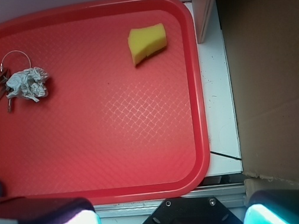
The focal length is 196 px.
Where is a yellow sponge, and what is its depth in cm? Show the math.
Position in the image: (145, 43)
Opposite edges: (129, 48), (166, 39)
Span in pixels = √((166 - 129)² + (48 - 39)²) = 38 px
Actual span ≈ 5.5 cm
Depth = focal length × actual span / span in pixels = 196 × 5.5 / 38 = 28.4 cm
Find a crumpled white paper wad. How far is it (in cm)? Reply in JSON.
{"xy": [27, 84], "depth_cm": 27.6}
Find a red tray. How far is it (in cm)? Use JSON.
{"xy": [192, 142], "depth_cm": 28.7}
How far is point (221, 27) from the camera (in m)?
0.301
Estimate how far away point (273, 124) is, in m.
0.196
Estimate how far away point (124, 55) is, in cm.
29.7
